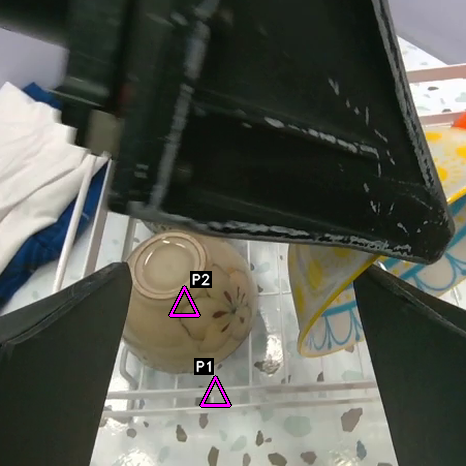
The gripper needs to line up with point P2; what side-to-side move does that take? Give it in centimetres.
My estimate is 3.7cm to the left.
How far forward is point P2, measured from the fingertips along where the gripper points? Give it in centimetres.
About 4.8cm, forward only.
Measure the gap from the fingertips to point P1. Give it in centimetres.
Point P1 is 20.8cm away.
